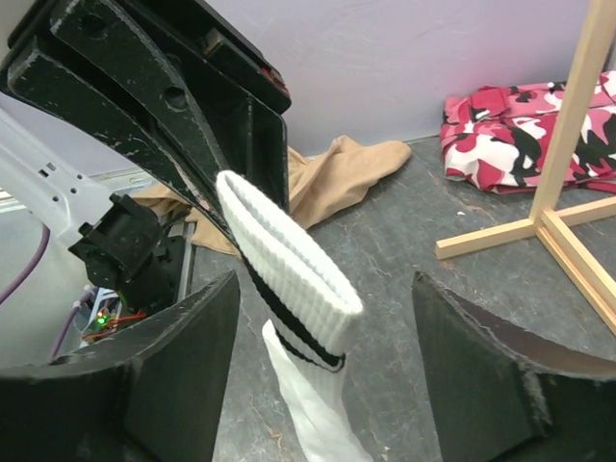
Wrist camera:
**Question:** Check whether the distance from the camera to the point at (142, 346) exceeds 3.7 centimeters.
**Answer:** yes

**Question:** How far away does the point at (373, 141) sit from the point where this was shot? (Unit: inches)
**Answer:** approx. 31.1 inches

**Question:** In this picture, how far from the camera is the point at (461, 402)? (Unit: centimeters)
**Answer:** approx. 9.3 centimeters

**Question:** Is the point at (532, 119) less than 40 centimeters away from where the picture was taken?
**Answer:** no

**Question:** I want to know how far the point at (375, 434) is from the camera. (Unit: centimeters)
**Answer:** approx. 39.4 centimeters

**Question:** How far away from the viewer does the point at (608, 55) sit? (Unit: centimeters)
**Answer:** approx. 68.1 centimeters

